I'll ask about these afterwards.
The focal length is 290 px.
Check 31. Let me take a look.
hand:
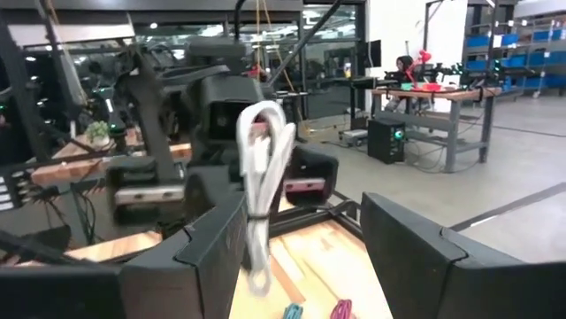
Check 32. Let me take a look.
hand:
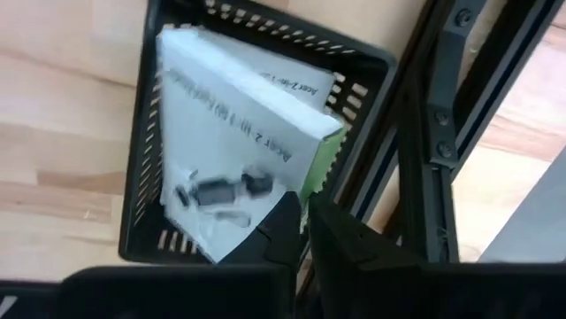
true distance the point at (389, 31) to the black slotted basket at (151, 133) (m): 0.15
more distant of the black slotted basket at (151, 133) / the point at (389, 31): point at (389, 31)
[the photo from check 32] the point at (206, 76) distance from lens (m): 0.11
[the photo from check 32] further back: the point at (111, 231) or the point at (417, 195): point at (111, 231)
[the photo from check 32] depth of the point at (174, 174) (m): 0.14
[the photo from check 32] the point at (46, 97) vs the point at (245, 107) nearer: point at (245, 107)
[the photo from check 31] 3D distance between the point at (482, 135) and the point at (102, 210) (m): 3.74
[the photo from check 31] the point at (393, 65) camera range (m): 4.44
